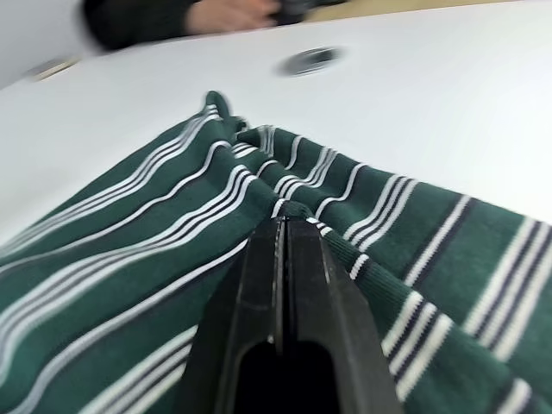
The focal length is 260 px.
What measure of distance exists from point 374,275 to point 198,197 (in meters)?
0.086

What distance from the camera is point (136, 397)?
3.49 inches

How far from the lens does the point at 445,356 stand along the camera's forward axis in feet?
0.226

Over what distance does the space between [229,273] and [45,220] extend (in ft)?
0.453

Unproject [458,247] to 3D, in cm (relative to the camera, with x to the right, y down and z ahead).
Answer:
(5.8, 0.9, 8.5)

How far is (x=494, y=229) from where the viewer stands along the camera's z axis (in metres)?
0.086

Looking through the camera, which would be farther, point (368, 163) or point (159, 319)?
point (368, 163)

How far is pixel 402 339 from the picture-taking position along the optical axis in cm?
7.2

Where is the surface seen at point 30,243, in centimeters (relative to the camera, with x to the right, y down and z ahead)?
(-12.8, 1.3, 13.4)

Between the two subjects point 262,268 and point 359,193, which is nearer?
point 262,268

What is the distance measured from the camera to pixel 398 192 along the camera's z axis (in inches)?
4.06

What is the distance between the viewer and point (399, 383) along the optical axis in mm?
69

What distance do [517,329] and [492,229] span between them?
3.0cm

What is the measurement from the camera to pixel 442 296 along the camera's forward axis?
3.07 inches

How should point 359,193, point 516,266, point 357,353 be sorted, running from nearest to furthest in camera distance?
point 357,353 → point 516,266 → point 359,193

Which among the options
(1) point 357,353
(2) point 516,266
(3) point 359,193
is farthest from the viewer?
(3) point 359,193

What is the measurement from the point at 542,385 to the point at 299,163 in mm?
114

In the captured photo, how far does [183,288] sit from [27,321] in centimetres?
7.1

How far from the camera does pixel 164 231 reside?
0.119m

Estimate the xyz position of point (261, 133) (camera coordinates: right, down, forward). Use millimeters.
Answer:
(-10, -50, 152)

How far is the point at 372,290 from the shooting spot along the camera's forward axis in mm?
81

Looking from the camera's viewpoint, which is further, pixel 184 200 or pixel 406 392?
pixel 184 200

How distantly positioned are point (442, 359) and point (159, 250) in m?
0.102
